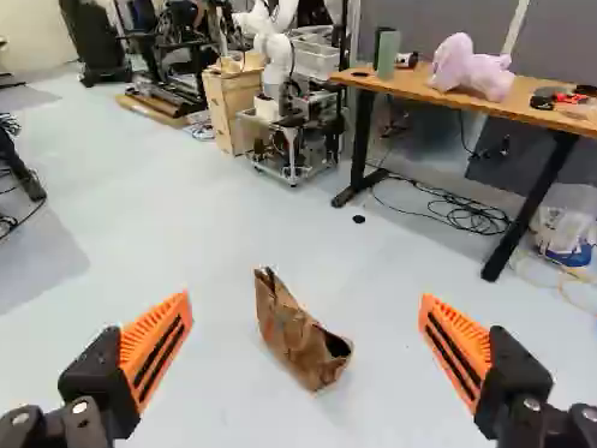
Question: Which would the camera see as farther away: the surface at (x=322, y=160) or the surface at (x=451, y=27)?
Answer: The surface at (x=322, y=160)

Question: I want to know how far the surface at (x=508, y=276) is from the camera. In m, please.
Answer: 1.3 metres

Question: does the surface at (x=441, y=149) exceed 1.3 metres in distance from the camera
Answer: Yes

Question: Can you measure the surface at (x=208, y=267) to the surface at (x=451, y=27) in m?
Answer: 1.8 metres

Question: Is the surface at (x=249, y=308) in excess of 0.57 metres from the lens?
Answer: Yes

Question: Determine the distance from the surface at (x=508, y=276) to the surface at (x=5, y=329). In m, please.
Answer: 2.2 metres

